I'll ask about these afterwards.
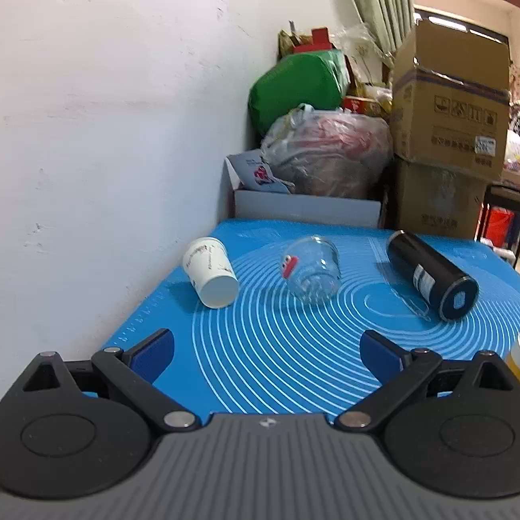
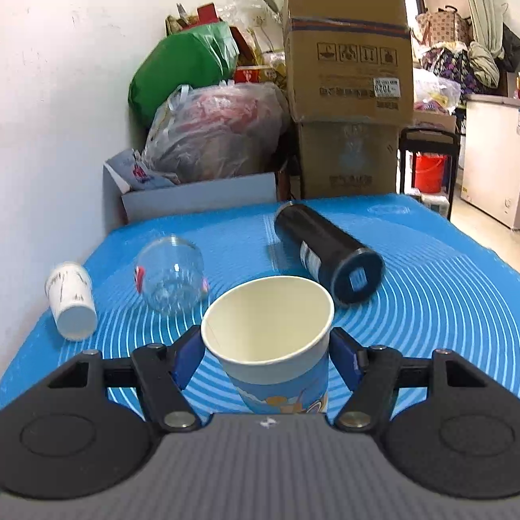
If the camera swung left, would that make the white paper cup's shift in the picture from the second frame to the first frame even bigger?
Yes
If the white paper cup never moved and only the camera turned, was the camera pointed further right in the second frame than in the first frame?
Yes
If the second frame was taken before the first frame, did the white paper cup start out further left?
Yes
